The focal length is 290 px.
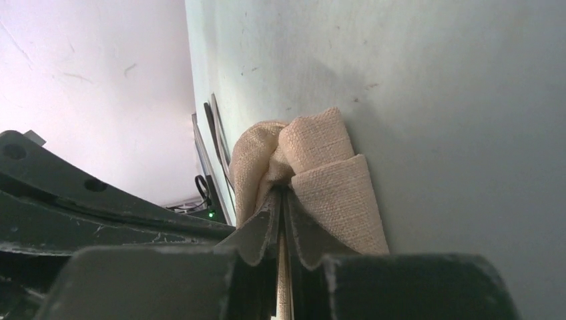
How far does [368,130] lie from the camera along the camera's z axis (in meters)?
0.10

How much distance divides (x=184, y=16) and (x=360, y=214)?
0.60 meters

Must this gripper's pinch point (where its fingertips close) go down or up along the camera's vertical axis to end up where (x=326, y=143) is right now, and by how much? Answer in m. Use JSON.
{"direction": "up", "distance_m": 0.023}

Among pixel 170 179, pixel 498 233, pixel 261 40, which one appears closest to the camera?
pixel 498 233

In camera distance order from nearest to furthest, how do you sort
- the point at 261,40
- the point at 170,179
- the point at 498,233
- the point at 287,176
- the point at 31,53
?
the point at 498,233 → the point at 287,176 → the point at 261,40 → the point at 31,53 → the point at 170,179

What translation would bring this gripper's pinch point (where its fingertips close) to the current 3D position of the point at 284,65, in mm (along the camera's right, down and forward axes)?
(1, -68, 5)

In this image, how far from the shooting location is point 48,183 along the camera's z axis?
0.12m

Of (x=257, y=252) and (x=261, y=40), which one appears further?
(x=261, y=40)

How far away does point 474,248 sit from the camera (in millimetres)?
69

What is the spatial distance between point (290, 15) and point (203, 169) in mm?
535

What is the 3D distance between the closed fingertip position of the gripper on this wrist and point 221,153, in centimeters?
22.2

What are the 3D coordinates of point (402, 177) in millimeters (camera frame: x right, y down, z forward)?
(36, 5, 88)

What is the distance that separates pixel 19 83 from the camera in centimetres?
53.1

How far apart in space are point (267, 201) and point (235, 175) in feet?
0.08

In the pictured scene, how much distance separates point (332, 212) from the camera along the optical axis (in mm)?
101

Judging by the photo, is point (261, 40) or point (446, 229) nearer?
point (446, 229)

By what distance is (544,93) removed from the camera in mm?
51

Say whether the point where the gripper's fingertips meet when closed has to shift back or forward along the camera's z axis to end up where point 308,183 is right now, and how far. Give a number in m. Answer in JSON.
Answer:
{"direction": "back", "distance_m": 0.046}

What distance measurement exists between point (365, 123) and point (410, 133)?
0.066 ft

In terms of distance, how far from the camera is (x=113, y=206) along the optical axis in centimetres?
13.2

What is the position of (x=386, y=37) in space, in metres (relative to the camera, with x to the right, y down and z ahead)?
(0.030, -0.036, 0.084)

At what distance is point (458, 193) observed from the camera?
0.07 m

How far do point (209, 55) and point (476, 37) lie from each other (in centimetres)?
34.0

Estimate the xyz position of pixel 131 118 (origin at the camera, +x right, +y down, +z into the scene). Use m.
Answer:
(-0.350, -0.096, 0.652)

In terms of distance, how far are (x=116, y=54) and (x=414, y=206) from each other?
0.65m

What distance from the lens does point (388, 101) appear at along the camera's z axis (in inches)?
3.45
